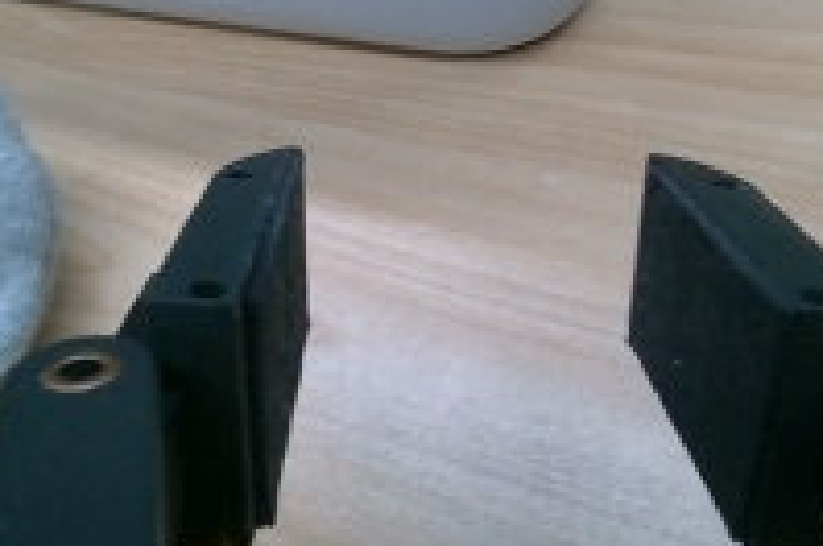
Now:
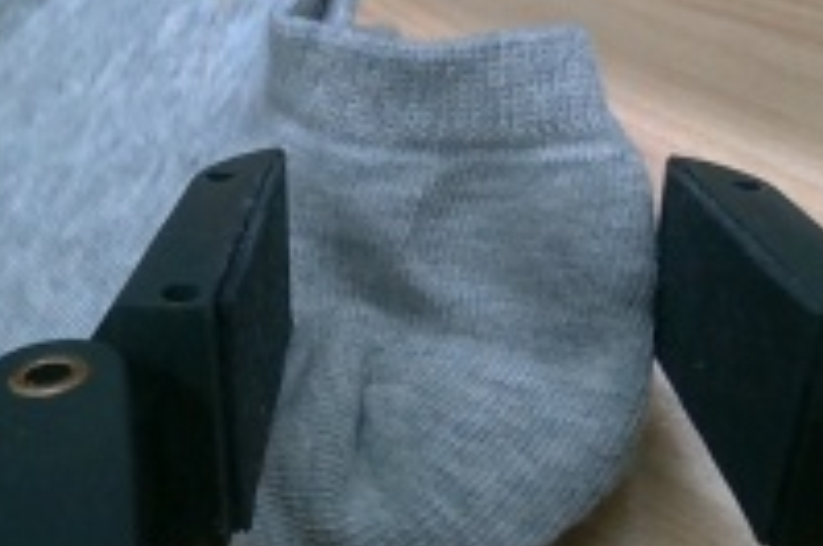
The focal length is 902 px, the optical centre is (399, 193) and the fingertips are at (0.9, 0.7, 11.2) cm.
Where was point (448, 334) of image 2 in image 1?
out of view
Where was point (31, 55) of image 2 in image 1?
out of view
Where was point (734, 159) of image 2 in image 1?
[163, 184]
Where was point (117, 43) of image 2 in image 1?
out of view
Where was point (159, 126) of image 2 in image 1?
out of view
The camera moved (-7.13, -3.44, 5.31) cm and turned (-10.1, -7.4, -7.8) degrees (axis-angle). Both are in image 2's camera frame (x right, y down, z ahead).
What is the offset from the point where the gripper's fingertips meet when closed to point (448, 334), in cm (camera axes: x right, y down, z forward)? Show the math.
Same point in image 1: out of view, so can't triangulate
Depth ≈ 9.3 cm
Right of the camera = (x - centre x) * depth / focal length = (448 - 399) * 9.3 / 902 = 0.5 cm
Down from the camera = (y - centre y) * depth / focal length = (334 - 193) * 9.3 / 902 = 1.5 cm
Offset = (right, down, depth) - fingertips = (0.5, 1.5, 9.3) - (0.9, 0.7, 11.2) = (-0.4, 0.8, -1.9) cm
Would the fingertips close on that exact spot? yes
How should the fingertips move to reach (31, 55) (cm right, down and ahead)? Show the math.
Same point in image 1: out of view, so can't triangulate
Depth ≈ 15.0 cm
Right of the camera = (x - centre x) * depth / focal length = (31 - 399) * 15.0 / 902 = -6.1 cm
Down from the camera = (y - centre y) * depth / focal length = (55 - 193) * 15.0 / 902 = -2.3 cm
Offset = (right, down, depth) - fingertips = (-6.1, -2.3, 15.0) - (0.9, 0.7, 11.2) = (-7.0, -3.0, 3.8) cm
Would the fingertips close on that exact spot? no
